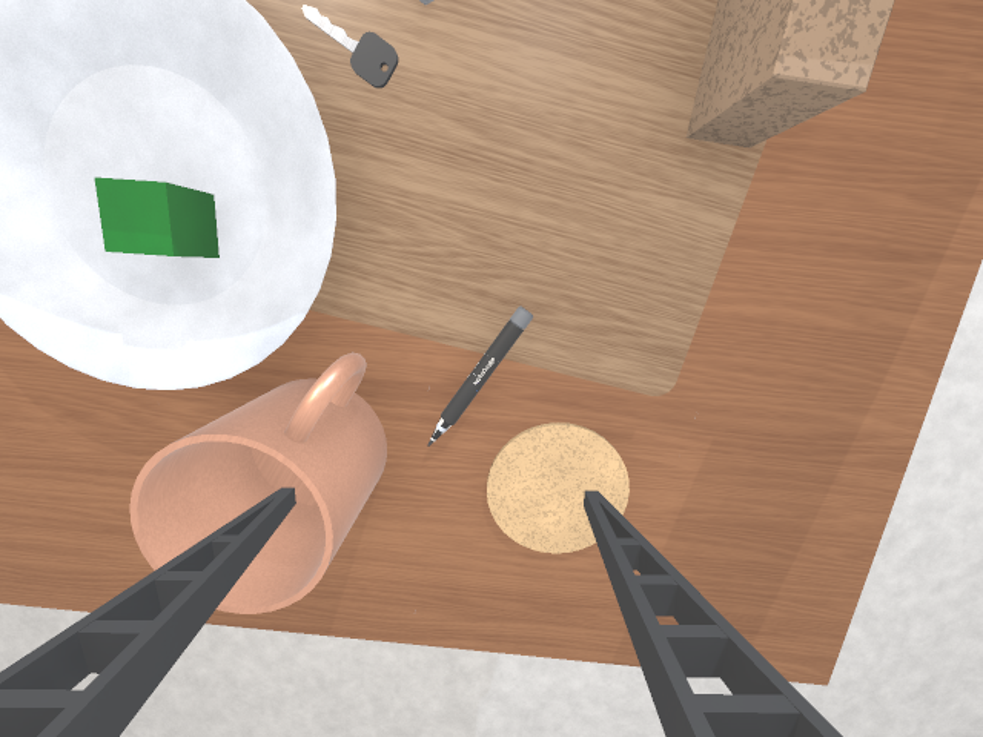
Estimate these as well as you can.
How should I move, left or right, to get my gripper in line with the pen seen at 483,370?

right

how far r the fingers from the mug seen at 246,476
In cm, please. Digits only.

17.5

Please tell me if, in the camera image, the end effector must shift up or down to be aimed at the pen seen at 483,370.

up

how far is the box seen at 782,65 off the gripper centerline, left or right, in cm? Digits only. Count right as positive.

+11.4

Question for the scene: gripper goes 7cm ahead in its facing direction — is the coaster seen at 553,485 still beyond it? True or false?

True.

